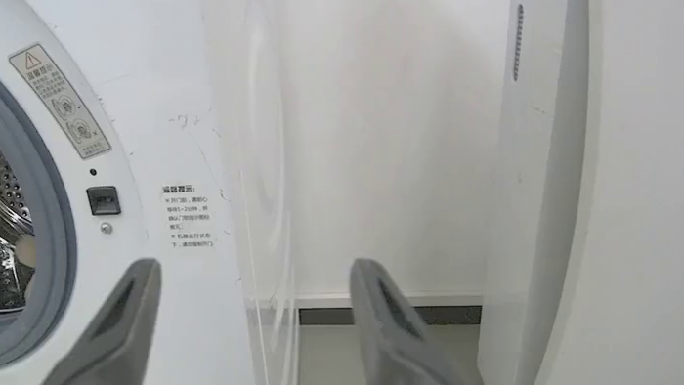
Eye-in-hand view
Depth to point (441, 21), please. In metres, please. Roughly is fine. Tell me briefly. Looks like 0.77 m.
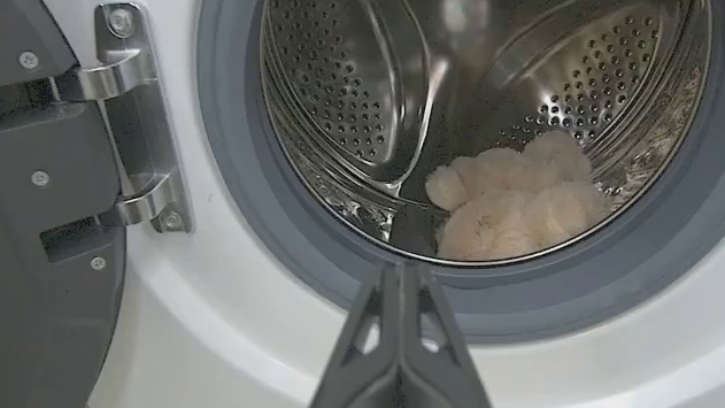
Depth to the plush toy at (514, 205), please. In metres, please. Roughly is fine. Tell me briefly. Looks like 0.54 m.
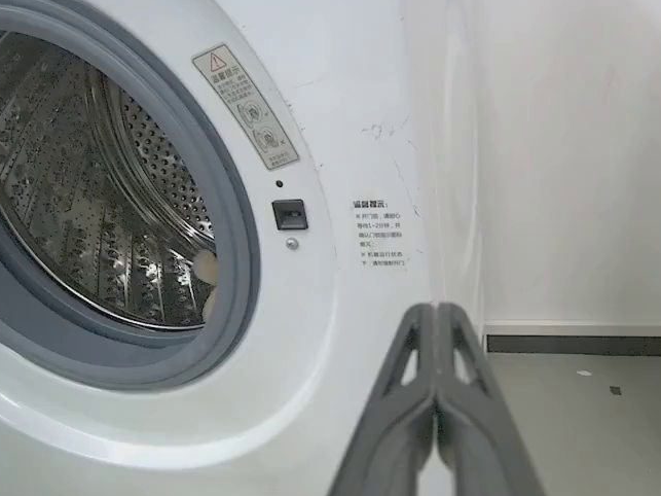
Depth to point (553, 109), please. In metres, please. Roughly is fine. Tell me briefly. Looks like 0.72 m.
